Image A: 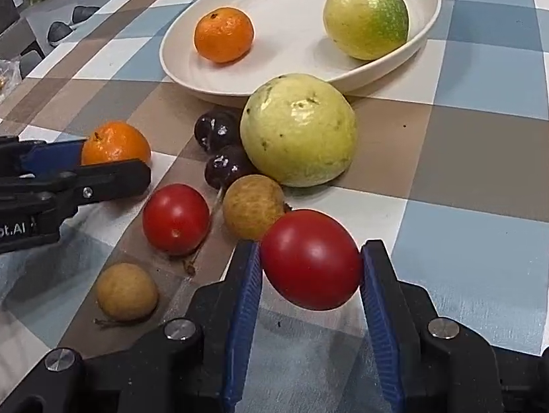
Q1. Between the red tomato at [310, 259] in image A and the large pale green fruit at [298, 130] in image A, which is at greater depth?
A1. The large pale green fruit.

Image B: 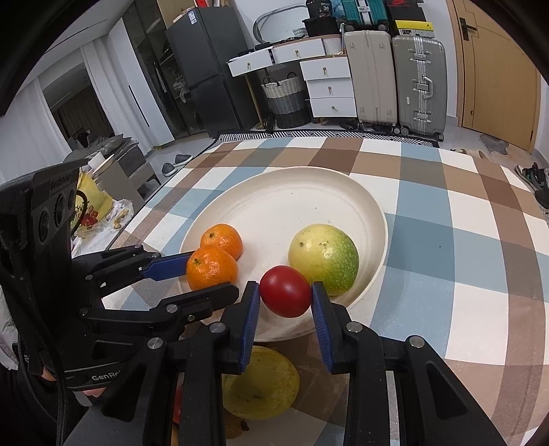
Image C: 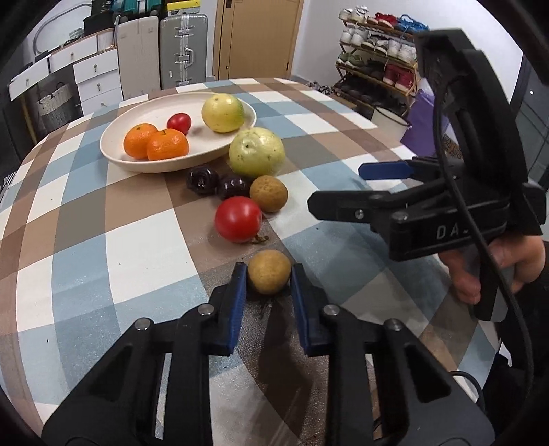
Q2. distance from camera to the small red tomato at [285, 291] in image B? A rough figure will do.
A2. 11 cm.

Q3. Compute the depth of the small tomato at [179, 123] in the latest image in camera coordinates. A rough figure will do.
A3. 21 cm.

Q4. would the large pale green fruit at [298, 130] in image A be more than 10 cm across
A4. No.

